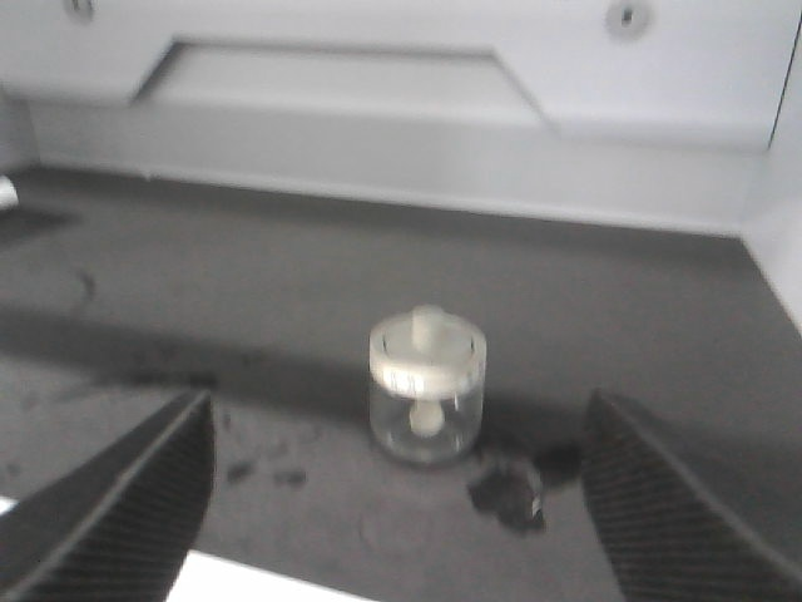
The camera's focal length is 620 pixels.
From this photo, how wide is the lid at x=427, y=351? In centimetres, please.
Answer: 7.7 centimetres
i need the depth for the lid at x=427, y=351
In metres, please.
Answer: 0.407 metres
